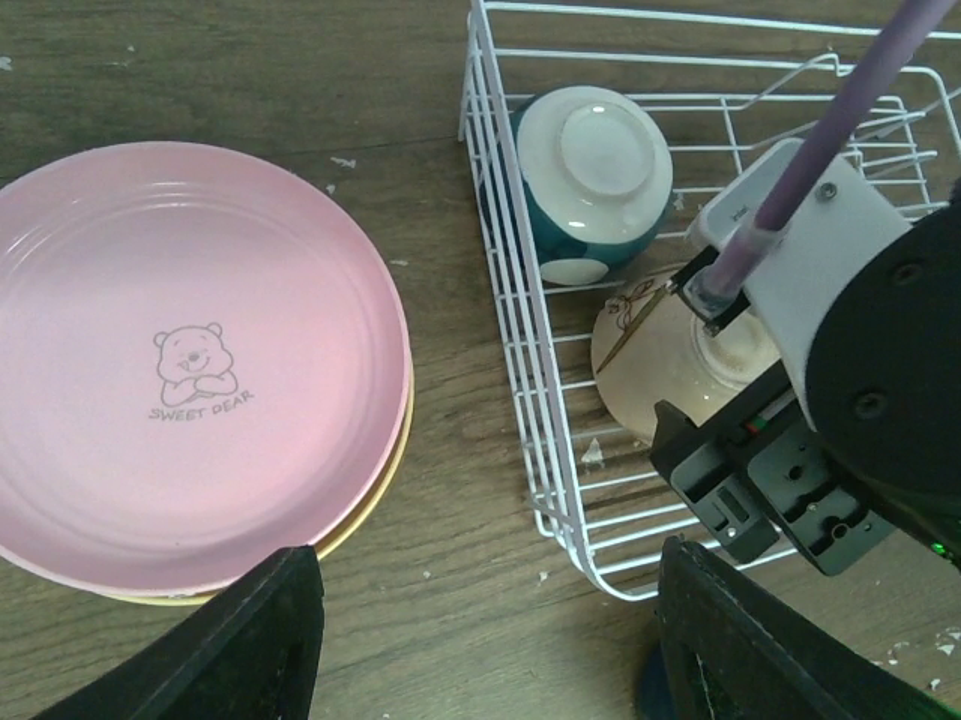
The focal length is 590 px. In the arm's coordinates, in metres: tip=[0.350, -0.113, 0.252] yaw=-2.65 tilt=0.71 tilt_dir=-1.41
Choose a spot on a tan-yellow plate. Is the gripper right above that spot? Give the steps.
Tan-yellow plate: pixel (349, 525)
Where the gripper would land: (373, 525)
Offset right in the image ≈ -0.015 m
Offset up in the image ≈ 0.001 m
Image right, in the arm's axes = (cos(yaw), sin(yaw)) = (cos(-2.65), sin(-2.65)) = (-0.882, -0.472)
Image up, in the arm's axes = (-sin(yaw), cos(yaw)) = (0.472, -0.882)
Move = offset right × image right + offset up × image up = -0.015 × (-0.882, -0.472) + 0.001 × (0.472, -0.882) = (0.014, 0.006) m
Target = tip + move = (0.350, -0.113) + (0.014, 0.006) = (0.364, -0.107) m
Length of the move = √(0.014² + 0.006²) = 0.015 m
Lined up (within 0.02 m)? 0.015 < 0.02, so yes
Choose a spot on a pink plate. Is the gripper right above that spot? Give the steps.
Pink plate: pixel (204, 378)
Where the gripper would land: (373, 525)
Offset right in the image ≈ -0.084 m
Offset up in the image ≈ 0.069 m
Image right, in the arm's axes = (cos(yaw), sin(yaw)) = (cos(-2.65), sin(-2.65)) = (-0.882, -0.472)
Image up, in the arm's axes = (-sin(yaw), cos(yaw)) = (0.472, -0.882)
Move = offset right × image right + offset up × image up = -0.084 × (-0.882, -0.472) + 0.069 × (0.472, -0.882) = (0.107, -0.021) m
Target = tip + move = (0.350, -0.113) + (0.107, -0.021) = (0.457, -0.134) m
Length of the move = √(0.107² + (-0.021)²) = 0.109 m
Lined up (within 0.02 m)? 0.109 ≥ 0.02, so no
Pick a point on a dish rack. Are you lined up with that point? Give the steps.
Dish rack: pixel (598, 501)
Where the gripper would land: (373, 525)
Offset right in the image ≈ 0.135 m
Offset up in the image ≈ 0.011 m
Image right, in the arm's axes = (cos(yaw), sin(yaw)) = (cos(-2.65), sin(-2.65)) = (-0.882, -0.472)
Image up, in the arm's axes = (-sin(yaw), cos(yaw)) = (0.472, -0.882)
Move = offset right × image right + offset up × image up = 0.135 × (-0.882, -0.472) + 0.011 × (0.472, -0.882) = (-0.114, -0.073) m
Target = tip + move = (0.350, -0.113) + (-0.114, -0.073) = (0.236, -0.186) m
Length of the move = √((-0.114)² + (-0.073)²) = 0.135 m
Lined up (within 0.02 m)? 0.135 ≥ 0.02, so no
